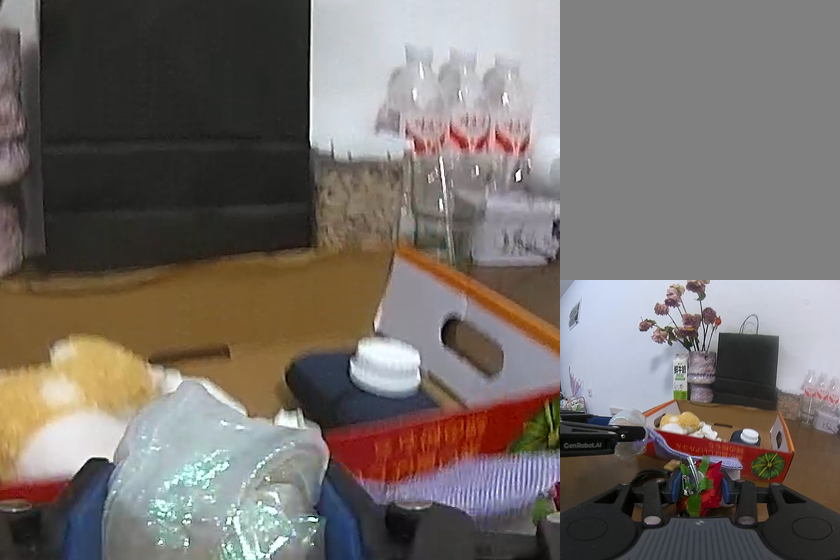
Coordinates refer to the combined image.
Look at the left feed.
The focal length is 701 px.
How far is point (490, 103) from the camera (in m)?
0.759
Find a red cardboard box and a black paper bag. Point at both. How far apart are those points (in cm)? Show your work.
Red cardboard box: pixel (463, 440), depth ~ 29.2 cm
Black paper bag: pixel (175, 98), depth ~ 62.4 cm
Difference in the image plane ~ 28.9 cm
Depth difference = 62.4 - 29.2 = 33.2 cm
Straight-line distance = sqrt(difference in the image plane**2 + depth difference**2) = sqrt(28.9**2 + 33.2**2) = 44.0 cm
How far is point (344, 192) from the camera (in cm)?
68.7
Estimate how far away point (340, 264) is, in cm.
50.4
